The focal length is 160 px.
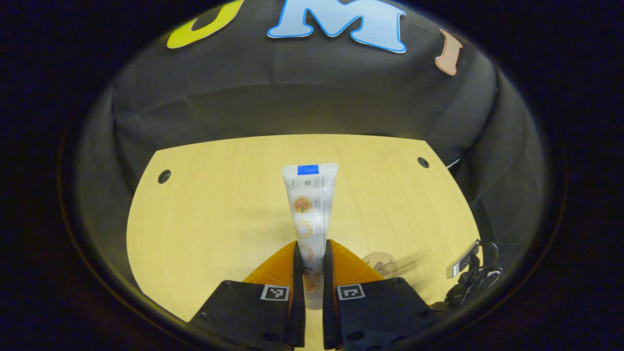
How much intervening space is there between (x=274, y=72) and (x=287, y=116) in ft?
0.614

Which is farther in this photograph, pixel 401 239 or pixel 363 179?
pixel 363 179

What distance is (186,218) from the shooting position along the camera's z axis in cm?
27.4

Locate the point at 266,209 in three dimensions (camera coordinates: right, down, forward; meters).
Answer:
(-0.100, 0.080, 0.329)

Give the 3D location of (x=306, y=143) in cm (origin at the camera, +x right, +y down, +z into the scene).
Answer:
(-1.8, -13.2, 50.9)

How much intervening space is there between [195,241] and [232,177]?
21.2cm

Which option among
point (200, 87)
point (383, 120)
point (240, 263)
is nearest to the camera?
point (240, 263)

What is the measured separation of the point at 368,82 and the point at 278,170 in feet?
1.442

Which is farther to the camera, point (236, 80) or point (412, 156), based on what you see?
point (412, 156)

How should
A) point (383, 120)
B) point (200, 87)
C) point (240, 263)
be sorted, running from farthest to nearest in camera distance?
point (383, 120) > point (200, 87) > point (240, 263)

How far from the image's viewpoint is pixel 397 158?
51.2cm

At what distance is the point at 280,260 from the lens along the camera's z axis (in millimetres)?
105

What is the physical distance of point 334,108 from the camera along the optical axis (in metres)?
0.489

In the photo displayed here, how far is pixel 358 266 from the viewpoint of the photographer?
0.303 feet

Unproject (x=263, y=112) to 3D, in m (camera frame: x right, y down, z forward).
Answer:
(-0.168, -0.261, 0.482)

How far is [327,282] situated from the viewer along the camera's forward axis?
0.076 meters

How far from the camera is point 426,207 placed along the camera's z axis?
0.372 meters

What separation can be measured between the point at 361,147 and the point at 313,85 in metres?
0.297

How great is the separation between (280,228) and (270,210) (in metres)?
0.052

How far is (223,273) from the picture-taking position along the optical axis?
0.701 feet

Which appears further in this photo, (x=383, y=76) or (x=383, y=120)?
(x=383, y=120)

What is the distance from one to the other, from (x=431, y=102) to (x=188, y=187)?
0.920 metres

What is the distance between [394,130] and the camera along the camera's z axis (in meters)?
0.566
